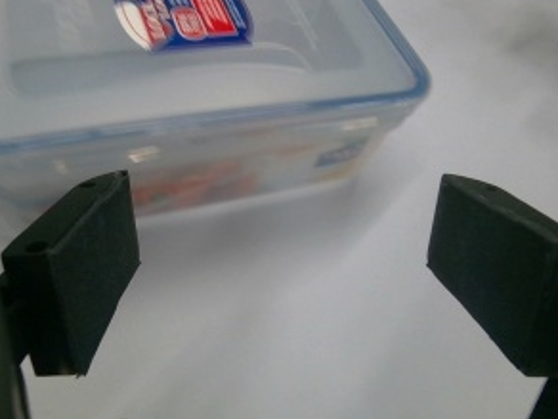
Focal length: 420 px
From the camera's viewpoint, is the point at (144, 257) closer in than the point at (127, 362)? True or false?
false

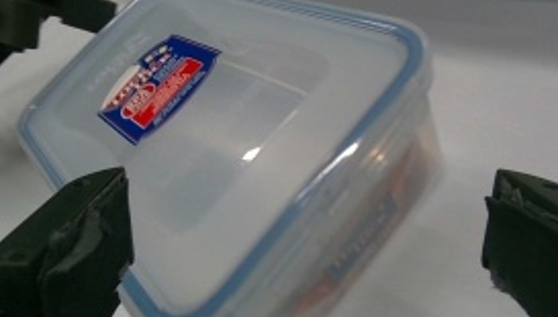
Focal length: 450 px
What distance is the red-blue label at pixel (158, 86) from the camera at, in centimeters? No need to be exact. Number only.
19

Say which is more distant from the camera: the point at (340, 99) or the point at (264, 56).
point at (264, 56)

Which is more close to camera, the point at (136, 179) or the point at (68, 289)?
point at (68, 289)

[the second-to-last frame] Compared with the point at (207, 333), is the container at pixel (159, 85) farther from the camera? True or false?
false

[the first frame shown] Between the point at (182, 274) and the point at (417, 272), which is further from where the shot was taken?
point at (417, 272)

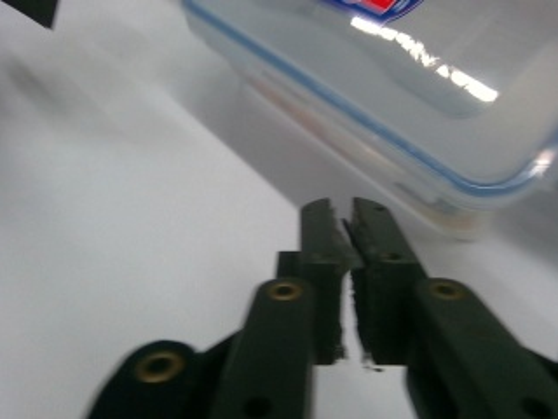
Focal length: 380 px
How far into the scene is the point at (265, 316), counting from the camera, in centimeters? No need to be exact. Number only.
6

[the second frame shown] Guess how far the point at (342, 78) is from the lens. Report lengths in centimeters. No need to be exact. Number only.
14

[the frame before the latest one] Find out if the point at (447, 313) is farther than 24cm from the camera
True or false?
false

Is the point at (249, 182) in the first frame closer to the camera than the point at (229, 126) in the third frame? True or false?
true

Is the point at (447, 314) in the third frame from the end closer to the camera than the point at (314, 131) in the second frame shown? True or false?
false

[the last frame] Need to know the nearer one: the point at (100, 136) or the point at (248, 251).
point at (248, 251)

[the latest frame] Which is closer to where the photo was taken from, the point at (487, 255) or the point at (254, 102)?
point at (487, 255)

